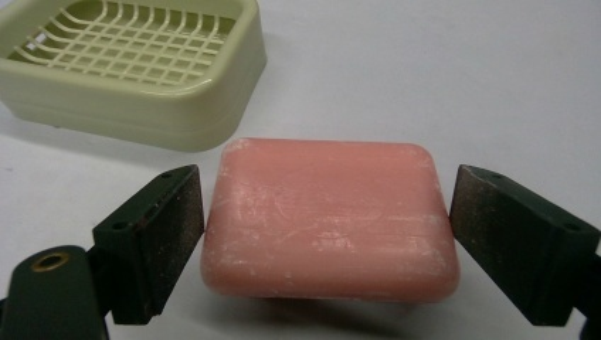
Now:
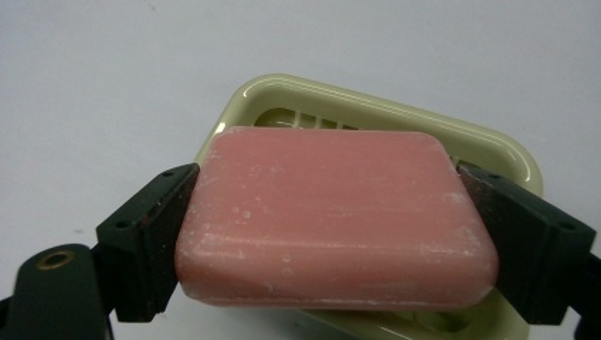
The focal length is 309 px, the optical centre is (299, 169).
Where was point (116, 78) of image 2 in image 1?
out of view
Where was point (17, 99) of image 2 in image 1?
out of view
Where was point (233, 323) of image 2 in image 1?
[33, 150]
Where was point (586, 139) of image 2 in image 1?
[336, 22]
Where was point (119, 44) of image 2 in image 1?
out of view
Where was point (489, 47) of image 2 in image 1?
out of view
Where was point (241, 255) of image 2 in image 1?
moved
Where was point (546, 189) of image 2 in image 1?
[304, 49]
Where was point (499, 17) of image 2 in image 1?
out of view
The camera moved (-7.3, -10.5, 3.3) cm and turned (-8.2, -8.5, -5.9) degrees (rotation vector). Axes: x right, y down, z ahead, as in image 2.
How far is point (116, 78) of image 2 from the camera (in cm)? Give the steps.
Match in image 1: out of view, so can't triangulate
Depth: about 18.5 cm
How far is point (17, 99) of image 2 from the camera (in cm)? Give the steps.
Match in image 1: out of view, so can't triangulate
Depth: about 18.6 cm
